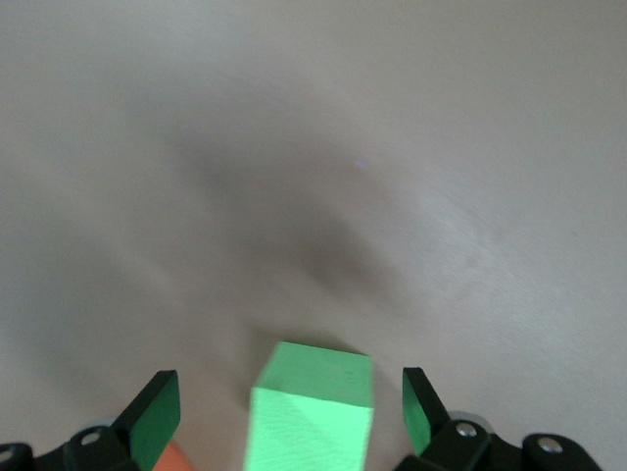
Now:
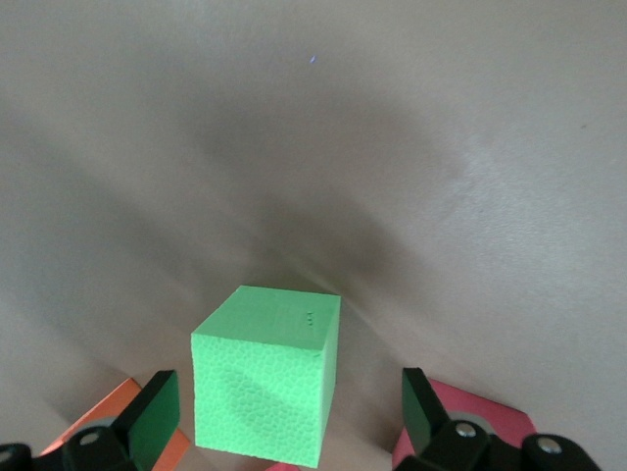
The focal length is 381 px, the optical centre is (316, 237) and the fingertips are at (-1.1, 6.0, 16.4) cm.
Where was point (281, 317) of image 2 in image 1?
[326, 375]
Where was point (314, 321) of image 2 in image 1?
[354, 379]
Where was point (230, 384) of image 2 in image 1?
[287, 433]
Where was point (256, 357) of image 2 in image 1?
[311, 411]
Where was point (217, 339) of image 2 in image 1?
[276, 393]
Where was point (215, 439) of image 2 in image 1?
out of view
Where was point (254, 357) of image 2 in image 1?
[309, 411]
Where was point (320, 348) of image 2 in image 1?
[366, 405]
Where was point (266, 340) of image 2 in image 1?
[319, 395]
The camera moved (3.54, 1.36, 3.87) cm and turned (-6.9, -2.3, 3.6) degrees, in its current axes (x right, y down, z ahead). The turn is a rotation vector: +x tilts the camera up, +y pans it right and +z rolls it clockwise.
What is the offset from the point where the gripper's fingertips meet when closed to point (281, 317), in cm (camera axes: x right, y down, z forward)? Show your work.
In image 1: (326, 375)
Lens distortion: small
Corrected for the turn = (326, 375) rotated by (6.9, 2.3, -3.6) degrees = (348, 324)
Shift in x = 348 - 281 = 67 px
Pixels from centre = 348 - 316 = 32 px
Depth = (focal length · move right - pixels from centre · move ahead) / shift = (381 · 3.54 - 32 · 3.87) / 67 = (1348.74 - 123.84) / 67 = 1224.9 / 67 = 18.3 cm
Right of the camera = (x - centre x) · depth / focal length = (281 - 316) · 18.3 / 381 = -1.7 cm
Down from the camera = (y - centre y) · depth / focal length = (317 - 237) · 18.3 / 381 = 3.8 cm
From the fingertips = (right, down, depth) - fingertips = (-1.7, 3.8, 18.3) - (-1.1, 6.0, 16.4) = (-0.6, -2.2, 1.9) cm
Between the fingers? no
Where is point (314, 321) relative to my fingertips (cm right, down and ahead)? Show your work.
In image 1: (354, 379)
Lens distortion: small
Corrected for the turn = (354, 379) rotated by (6.9, 2.3, -3.6) degrees = (375, 326)
Shift in x = 375 - 314 = 61 px
Pixels from centre = 375 - 316 = 59 px
Depth = (focal length · move right - pixels from centre · move ahead) / shift = (381 · 3.54 - 59 · 3.87) / 61 = (1348.74 - 228.33) / 61 = 1120.41 / 61 = 18.4 cm
Right of the camera = (x - centre x) · depth / focal length = (314 - 316) · 18.4 / 381 = -0.1 cm
Down from the camera = (y - centre y) · depth / focal length = (321 - 237) · 18.4 / 381 = 4.1 cm
From the fingertips = (right, down, depth) - fingertips = (-0.1, 4.1, 18.4) - (-1.1, 6.0, 16.4) = (1.0, -1.9, 2.0) cm
Between the fingers? no
